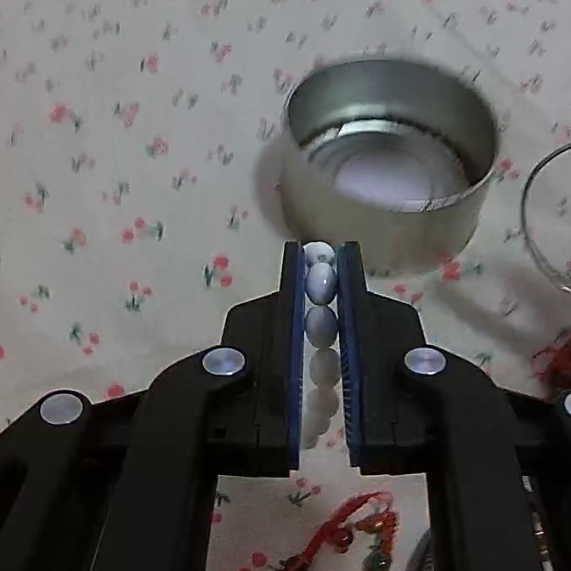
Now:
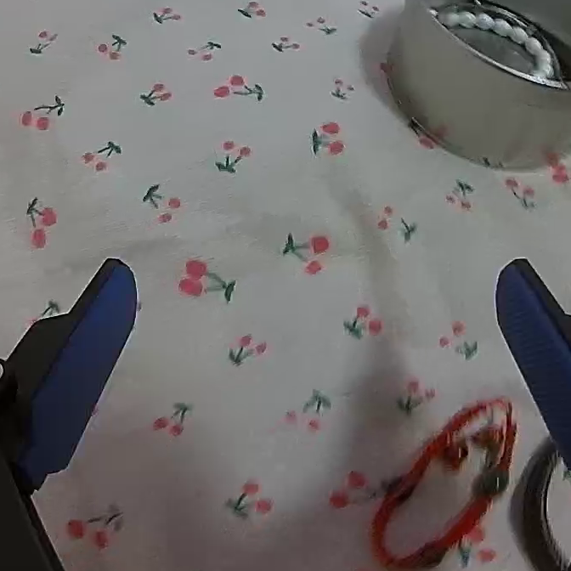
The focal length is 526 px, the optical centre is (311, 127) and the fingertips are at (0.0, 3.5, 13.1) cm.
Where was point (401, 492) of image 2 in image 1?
[296, 569]
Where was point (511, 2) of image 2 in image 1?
[398, 108]
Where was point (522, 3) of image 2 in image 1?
[409, 107]
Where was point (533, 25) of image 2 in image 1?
[423, 126]
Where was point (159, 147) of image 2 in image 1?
[79, 290]
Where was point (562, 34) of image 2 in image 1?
[451, 132]
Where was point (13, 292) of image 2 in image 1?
out of view
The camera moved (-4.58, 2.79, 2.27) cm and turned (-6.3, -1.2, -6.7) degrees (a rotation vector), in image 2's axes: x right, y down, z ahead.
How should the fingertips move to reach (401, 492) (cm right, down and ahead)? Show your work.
Same point in image 1: (296, 569)
Lens distortion: too large to triangulate
Depth ~ 12.6 cm
Right of the camera ~ 2.7 cm
Down from the camera ~ 10.8 cm
From the fingertips = (right, down, depth) - fingertips = (2.7, 10.8, 12.6) - (0.0, 3.5, 13.1) = (2.7, 7.3, -0.5) cm
Between the fingers? no
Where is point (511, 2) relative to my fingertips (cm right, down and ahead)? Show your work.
Same point in image 1: (398, 108)
Lens distortion: too large to triangulate
Depth ~ 25.3 cm
Right of the camera ~ 10.3 cm
Down from the camera ~ -6.5 cm
From the fingertips = (right, down, depth) - fingertips = (10.3, -6.5, 25.3) - (0.0, 3.5, 13.1) = (10.3, -10.0, 12.2) cm
Between the fingers? no
